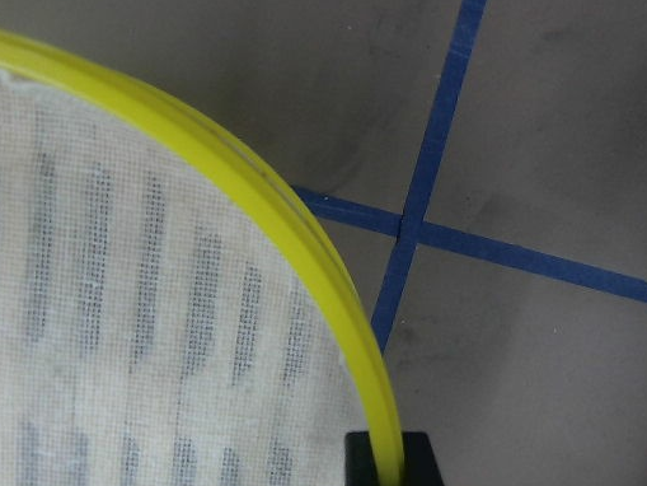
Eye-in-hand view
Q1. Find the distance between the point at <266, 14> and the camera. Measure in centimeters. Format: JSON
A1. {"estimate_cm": 24.0}

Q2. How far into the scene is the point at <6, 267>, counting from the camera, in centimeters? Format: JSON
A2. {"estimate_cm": 16.2}

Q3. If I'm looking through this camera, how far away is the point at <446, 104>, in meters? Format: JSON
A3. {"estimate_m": 0.251}

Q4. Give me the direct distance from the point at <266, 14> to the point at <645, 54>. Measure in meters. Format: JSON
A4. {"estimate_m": 0.165}

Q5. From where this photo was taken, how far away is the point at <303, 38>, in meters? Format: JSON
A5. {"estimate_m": 0.243}

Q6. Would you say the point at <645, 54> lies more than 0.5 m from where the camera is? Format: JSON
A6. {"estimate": false}

